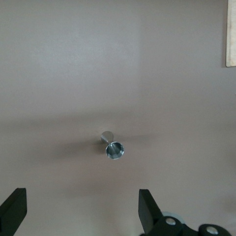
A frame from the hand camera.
fingertips—the small steel double-cone jigger at column 112, row 146 distance (centimeters)?
Answer: 34.7
